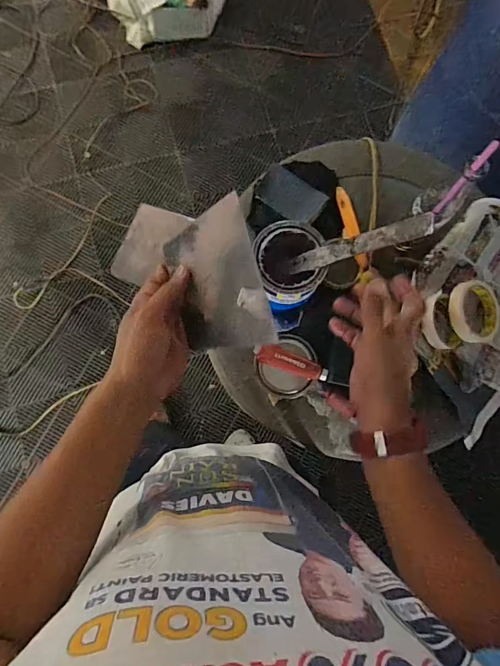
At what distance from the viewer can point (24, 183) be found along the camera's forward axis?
151.3cm

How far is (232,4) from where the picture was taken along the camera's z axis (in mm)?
1916

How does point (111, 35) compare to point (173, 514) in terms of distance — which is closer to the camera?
point (173, 514)

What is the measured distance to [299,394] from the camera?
2.091ft

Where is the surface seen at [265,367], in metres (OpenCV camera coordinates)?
(0.024, 0.055, 0.635)

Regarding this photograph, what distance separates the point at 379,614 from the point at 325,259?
1.300 feet

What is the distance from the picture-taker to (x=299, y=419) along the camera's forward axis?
0.641 meters

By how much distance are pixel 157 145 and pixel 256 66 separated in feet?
1.620

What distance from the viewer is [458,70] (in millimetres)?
1066

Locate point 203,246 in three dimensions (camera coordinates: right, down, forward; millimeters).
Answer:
(-46, -86, 402)

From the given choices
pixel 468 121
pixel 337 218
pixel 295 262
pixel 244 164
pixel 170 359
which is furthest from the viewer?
pixel 244 164

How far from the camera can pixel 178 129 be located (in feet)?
5.259

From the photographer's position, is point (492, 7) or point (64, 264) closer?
point (492, 7)

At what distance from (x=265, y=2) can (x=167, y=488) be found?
230.4 centimetres

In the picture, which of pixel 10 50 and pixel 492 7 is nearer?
pixel 492 7

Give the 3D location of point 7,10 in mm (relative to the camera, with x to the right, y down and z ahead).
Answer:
(-968, -1286, 1612)

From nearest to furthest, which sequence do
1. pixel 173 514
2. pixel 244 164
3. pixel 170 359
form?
pixel 173 514 → pixel 170 359 → pixel 244 164

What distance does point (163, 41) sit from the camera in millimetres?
1625

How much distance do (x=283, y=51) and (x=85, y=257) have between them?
108.9 centimetres

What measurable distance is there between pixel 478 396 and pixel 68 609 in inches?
24.71

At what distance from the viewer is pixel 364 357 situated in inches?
16.46

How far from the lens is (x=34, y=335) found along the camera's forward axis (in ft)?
4.782

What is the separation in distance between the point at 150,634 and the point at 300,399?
17.26 inches
